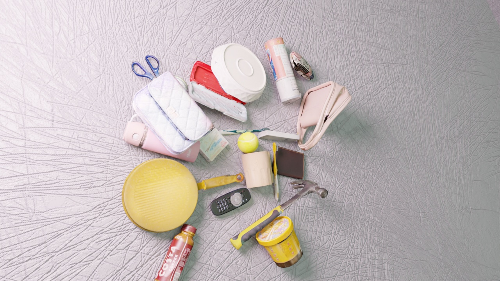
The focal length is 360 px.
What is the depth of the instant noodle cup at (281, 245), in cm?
108.4
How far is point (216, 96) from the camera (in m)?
1.068
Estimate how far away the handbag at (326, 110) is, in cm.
120.1
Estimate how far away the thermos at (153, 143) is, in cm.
96.8
